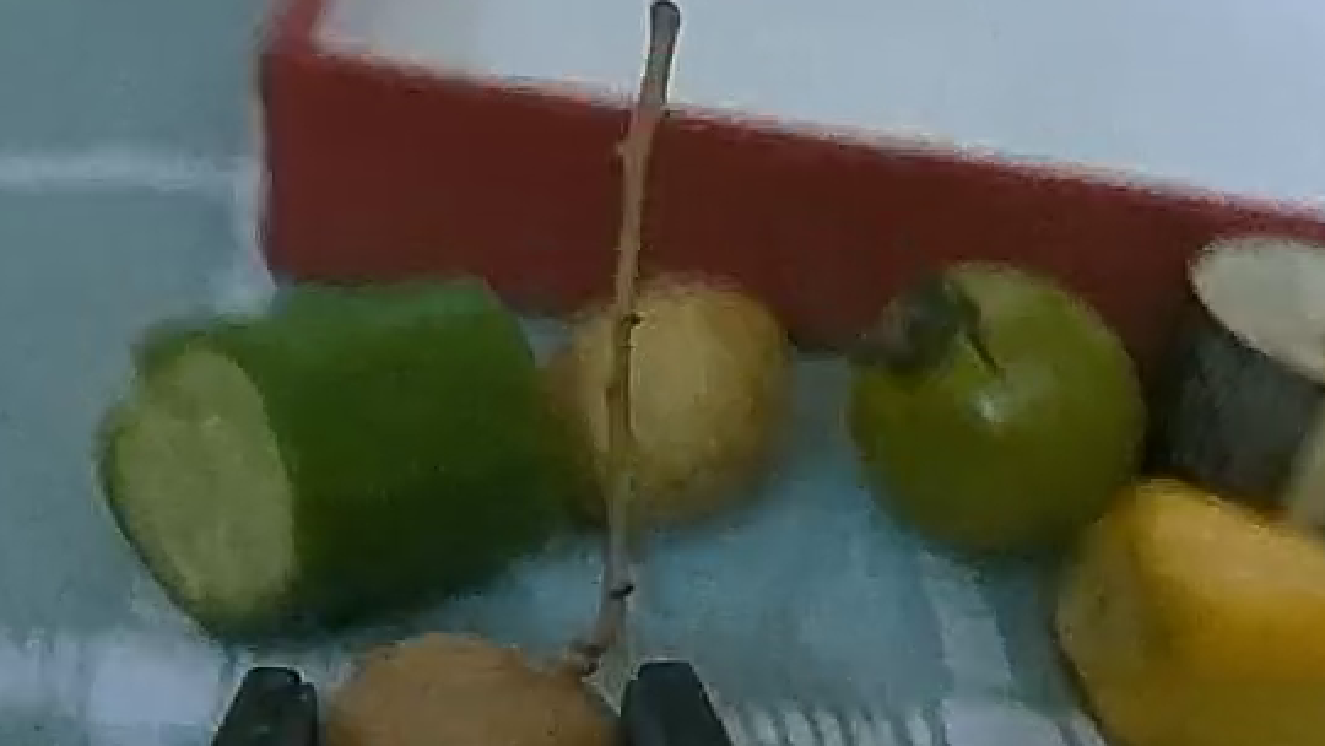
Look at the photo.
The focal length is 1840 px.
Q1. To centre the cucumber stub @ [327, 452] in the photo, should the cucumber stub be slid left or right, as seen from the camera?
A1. right

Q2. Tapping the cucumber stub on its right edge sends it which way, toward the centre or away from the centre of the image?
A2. away from the centre

